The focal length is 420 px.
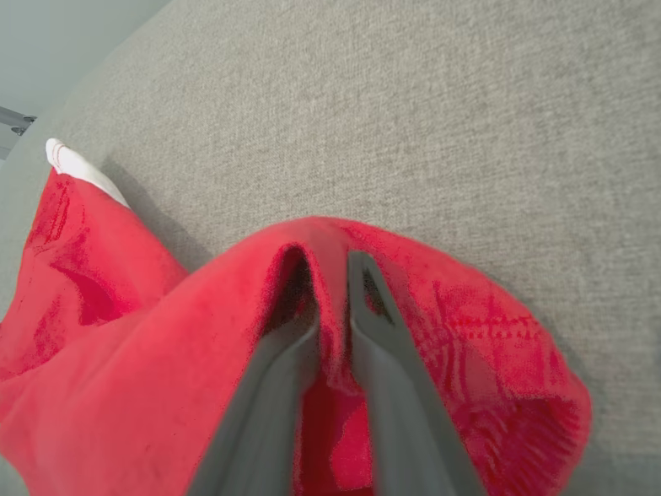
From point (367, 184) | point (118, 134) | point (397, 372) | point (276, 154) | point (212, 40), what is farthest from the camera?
point (118, 134)

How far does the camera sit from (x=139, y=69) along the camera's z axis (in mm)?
298

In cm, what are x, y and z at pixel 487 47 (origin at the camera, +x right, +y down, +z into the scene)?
(5.1, -6.5, 13.2)

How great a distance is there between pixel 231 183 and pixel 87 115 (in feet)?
0.767

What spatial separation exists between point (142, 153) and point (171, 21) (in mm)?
108

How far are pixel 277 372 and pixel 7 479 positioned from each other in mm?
383

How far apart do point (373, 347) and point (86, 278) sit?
197mm

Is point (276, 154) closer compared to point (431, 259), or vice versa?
point (431, 259)

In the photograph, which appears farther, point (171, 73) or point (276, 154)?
point (171, 73)

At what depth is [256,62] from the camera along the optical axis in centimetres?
20.3

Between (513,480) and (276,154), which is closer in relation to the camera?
(513,480)

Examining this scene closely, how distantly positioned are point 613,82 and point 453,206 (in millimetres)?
53

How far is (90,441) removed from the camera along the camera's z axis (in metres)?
0.123

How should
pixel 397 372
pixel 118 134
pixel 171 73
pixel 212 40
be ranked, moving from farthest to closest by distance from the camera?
pixel 118 134 > pixel 171 73 > pixel 212 40 > pixel 397 372

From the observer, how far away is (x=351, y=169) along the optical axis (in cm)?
15.4

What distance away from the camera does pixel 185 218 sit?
212 mm

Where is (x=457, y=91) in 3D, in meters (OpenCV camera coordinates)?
(0.042, -0.051, 0.135)

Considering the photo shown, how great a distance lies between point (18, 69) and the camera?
785 millimetres

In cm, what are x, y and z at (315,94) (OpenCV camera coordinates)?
(-0.6, -6.5, 17.3)

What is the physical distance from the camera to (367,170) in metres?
0.150

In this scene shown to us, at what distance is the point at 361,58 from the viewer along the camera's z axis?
162 mm

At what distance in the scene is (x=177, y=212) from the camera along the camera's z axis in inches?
8.54

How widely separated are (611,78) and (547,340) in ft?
0.236
